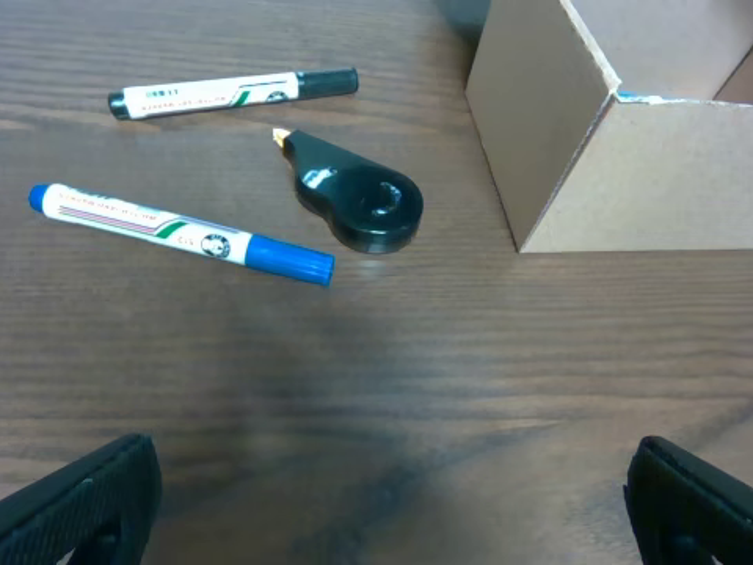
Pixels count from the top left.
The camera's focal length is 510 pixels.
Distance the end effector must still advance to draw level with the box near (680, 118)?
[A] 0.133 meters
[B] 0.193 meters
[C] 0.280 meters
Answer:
[A]
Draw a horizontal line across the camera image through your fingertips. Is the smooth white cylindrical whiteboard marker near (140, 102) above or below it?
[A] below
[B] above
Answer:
[B]
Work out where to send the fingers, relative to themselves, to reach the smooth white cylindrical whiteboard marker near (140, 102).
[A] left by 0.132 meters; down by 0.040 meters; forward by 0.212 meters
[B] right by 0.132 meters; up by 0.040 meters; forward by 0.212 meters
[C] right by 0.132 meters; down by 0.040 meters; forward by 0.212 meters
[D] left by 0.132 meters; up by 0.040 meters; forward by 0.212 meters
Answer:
[D]
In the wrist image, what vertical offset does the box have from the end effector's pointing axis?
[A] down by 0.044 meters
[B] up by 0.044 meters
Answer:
[B]
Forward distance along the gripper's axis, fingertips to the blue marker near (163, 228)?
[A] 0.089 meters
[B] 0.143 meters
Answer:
[B]
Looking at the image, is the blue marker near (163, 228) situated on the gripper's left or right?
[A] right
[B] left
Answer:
[B]
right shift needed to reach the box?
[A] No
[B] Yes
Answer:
[B]
